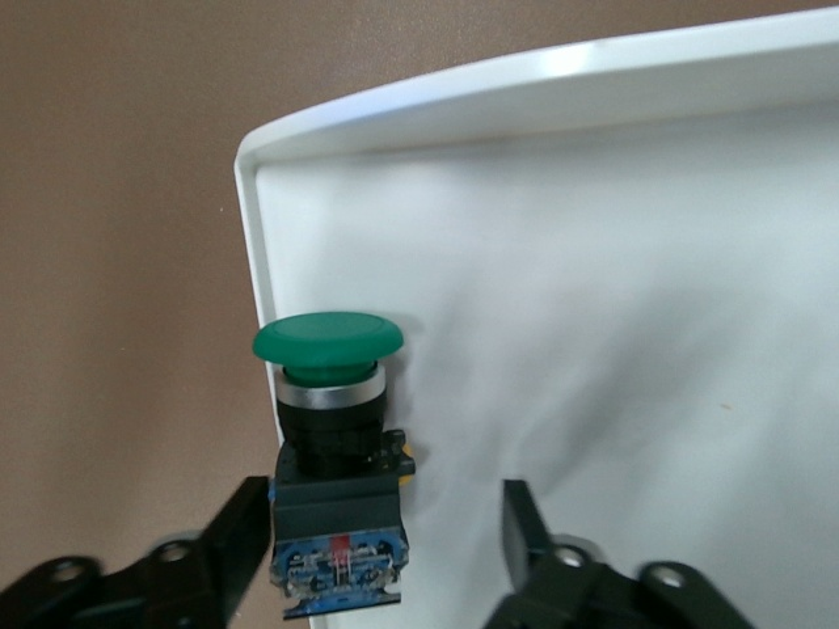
Give the fingertip-relative position of the green-capped button @ (328, 433), gripper frame.
14 mm to the left; 33 mm up; 28 mm back.

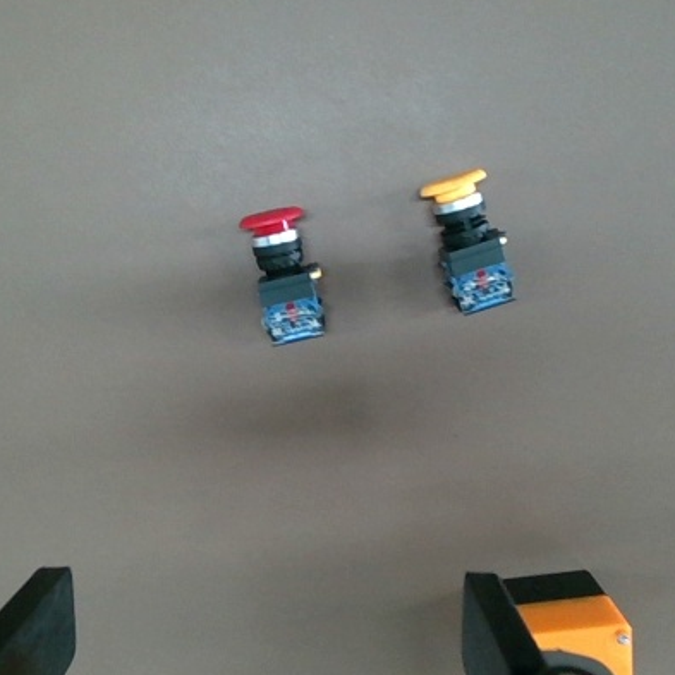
Give the fingertip-relative position of the orange-capped button @ (471, 251), gripper frame.
102 mm to the right; 89 mm up; 236 mm forward.

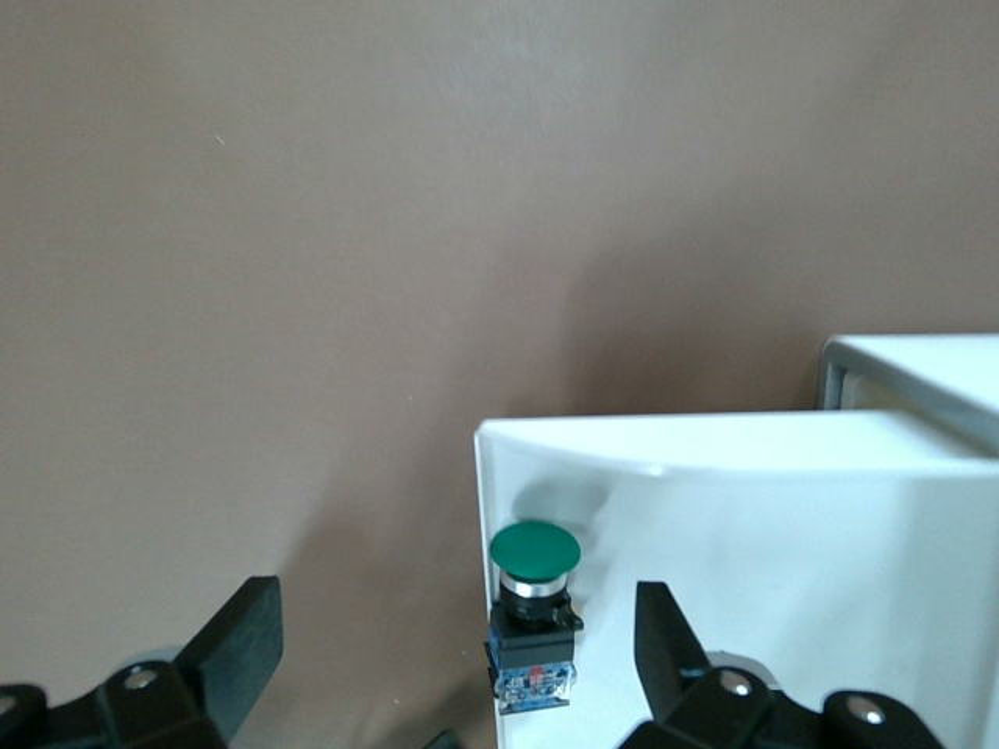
Give the fingertip-relative position of the button @ (534, 599), gripper frame.
25 mm to the right; 44 mm down; 85 mm forward.

